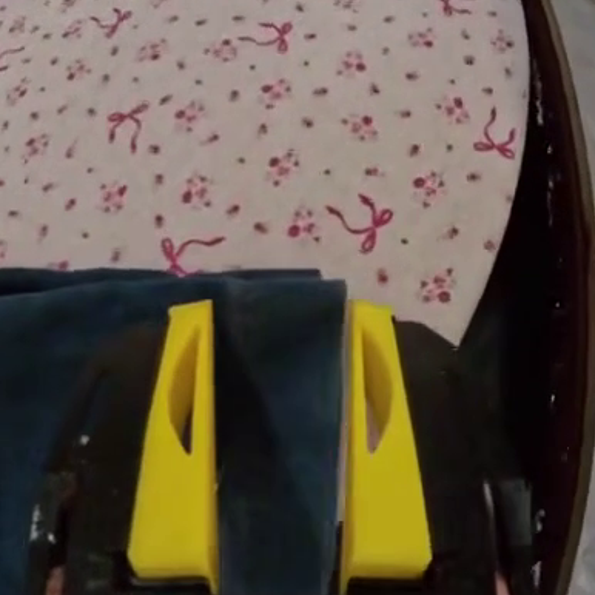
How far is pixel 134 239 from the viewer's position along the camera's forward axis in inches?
7.96

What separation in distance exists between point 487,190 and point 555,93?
0.263 ft

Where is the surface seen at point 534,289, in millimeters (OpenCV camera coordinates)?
(127, -5, 213)

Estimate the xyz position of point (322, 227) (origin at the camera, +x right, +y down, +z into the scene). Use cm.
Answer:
(1.2, -3.3, 20.3)

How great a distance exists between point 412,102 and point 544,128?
0.08 meters

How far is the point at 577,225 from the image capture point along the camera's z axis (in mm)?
191

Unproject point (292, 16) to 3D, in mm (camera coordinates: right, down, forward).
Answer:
(-1, -168, 228)

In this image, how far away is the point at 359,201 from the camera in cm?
20.5

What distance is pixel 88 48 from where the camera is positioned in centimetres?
22.6

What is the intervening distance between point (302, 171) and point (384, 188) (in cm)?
4.1

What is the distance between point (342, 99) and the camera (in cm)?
21.6

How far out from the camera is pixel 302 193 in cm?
20.6

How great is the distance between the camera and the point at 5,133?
0.22 metres

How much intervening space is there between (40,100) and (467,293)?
0.868 feet

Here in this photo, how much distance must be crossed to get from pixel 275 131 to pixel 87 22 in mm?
160

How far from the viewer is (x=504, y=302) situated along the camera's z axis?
20.7 cm

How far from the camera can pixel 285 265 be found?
199 millimetres

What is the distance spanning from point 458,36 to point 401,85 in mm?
59
